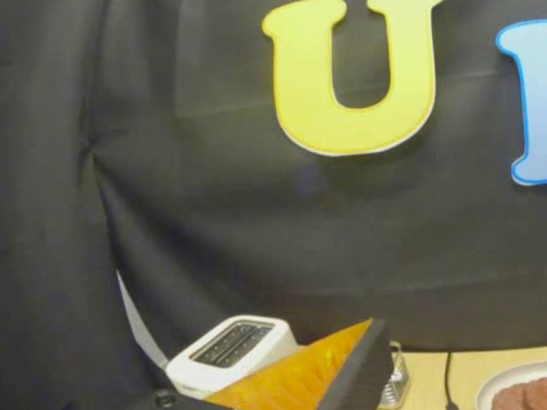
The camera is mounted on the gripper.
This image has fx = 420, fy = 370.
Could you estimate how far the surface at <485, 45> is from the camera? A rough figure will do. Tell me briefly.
Around 51 cm.

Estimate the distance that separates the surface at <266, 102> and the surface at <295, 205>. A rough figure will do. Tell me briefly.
It comes to 21 cm.

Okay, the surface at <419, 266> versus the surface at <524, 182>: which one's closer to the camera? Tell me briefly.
The surface at <524, 182> sits closer.

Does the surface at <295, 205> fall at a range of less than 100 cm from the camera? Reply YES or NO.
YES

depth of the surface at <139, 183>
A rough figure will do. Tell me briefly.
I'd say 94 cm.

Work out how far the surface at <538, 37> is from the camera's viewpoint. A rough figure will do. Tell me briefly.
Approximately 46 cm.

